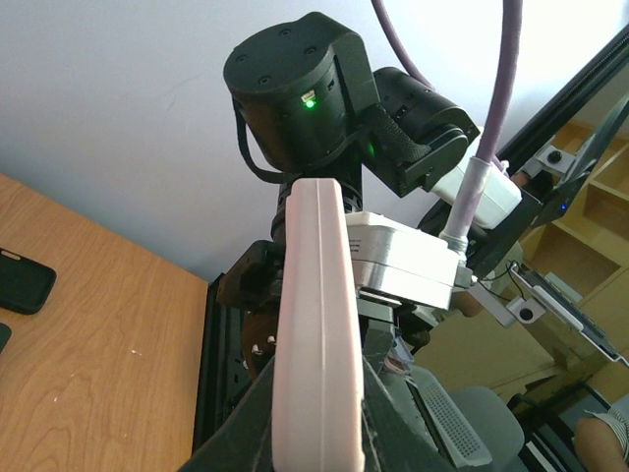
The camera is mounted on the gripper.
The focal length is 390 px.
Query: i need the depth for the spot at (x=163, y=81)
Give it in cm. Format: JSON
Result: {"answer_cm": 58.6}
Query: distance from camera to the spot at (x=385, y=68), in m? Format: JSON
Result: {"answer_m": 0.285}
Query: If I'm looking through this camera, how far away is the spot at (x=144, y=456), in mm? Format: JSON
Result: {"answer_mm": 389}
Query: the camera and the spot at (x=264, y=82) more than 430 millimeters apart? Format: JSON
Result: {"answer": false}
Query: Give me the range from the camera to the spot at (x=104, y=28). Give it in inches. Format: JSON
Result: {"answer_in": 21.3}
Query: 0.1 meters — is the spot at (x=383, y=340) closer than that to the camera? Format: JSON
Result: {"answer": false}
